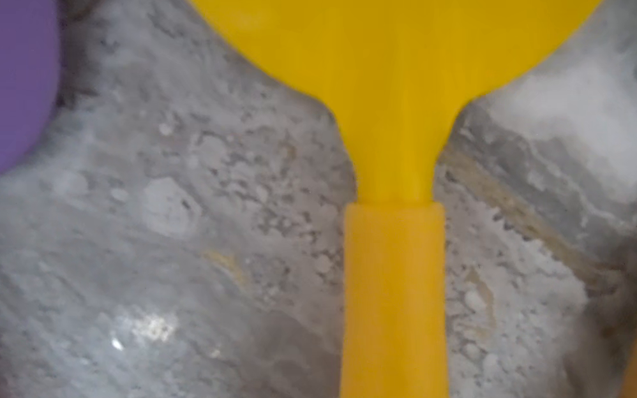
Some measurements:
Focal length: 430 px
### Less than 200 millimetres from the camera: is that where the spot at [614, 22] is? Write 1 for yes and 0 for no.
1

### How far is the spot at [90, 283] from where the picture was taken? Measure in mm. Digits only.
86

### How far is the spot at [7, 346] from me, looking through this camera? Measure in mm. Digits only.
90

### Need depth of the spot at [290, 221] from the camera. Measure in mm. Digits only.
82

